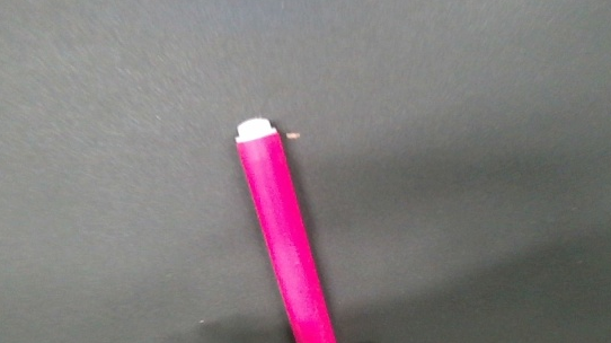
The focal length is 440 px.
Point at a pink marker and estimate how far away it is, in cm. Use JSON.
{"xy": [290, 266], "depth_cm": 16.9}
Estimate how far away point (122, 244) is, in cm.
17.7
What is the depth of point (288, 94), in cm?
16.9
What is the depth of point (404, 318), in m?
0.189
